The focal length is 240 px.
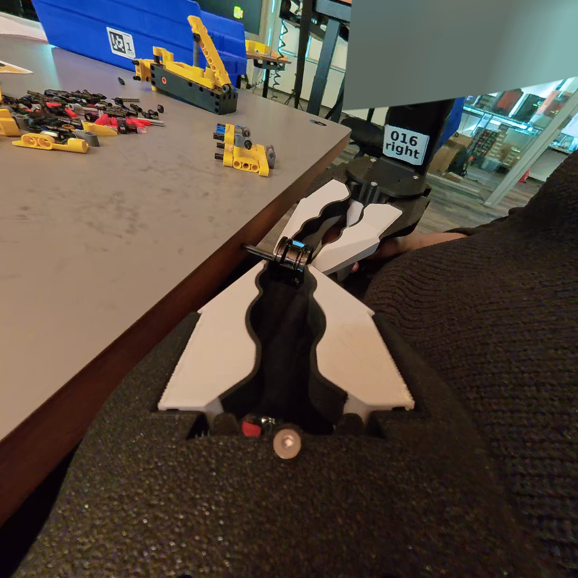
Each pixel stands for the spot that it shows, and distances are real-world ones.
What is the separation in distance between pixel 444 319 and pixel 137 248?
165mm

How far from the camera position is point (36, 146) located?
0.532 feet

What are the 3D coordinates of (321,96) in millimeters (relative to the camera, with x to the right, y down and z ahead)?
(195, -1135, 1433)

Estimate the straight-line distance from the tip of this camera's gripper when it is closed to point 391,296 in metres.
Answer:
0.073

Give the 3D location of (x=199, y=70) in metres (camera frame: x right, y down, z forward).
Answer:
(-0.119, -0.291, 0.322)

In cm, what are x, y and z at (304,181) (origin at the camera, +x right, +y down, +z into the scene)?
(1.7, -11.7, 26.5)

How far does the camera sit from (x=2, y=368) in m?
0.071

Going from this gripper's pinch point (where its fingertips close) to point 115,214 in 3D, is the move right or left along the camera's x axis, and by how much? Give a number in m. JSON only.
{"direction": "left", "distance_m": 0.096}

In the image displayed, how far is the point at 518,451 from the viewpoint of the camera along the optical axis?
0.279ft

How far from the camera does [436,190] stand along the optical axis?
3.194 metres

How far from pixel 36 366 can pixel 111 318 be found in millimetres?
23

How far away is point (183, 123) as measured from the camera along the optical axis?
27.6 cm

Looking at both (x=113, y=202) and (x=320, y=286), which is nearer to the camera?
(x=320, y=286)

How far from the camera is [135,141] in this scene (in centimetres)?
21.1

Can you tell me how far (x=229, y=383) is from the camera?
0.068 meters

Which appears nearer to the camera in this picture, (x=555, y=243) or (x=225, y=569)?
(x=225, y=569)

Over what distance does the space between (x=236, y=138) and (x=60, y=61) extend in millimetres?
371

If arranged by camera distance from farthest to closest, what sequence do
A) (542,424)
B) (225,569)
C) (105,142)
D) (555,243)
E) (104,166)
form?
1. (105,142)
2. (104,166)
3. (555,243)
4. (542,424)
5. (225,569)

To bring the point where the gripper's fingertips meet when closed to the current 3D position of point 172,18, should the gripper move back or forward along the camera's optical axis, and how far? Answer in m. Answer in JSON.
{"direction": "forward", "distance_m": 0.204}

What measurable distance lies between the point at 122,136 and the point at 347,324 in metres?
0.252

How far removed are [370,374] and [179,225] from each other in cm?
12.7

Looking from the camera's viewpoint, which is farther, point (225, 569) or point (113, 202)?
point (113, 202)

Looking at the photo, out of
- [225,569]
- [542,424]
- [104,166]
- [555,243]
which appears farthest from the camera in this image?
[104,166]

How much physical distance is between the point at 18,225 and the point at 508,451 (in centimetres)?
22.2

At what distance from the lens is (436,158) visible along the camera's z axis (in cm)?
367.7

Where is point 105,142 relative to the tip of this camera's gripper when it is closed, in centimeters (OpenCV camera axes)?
(-14.7, -10.3, 4.2)

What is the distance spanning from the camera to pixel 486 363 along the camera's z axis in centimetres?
10.8
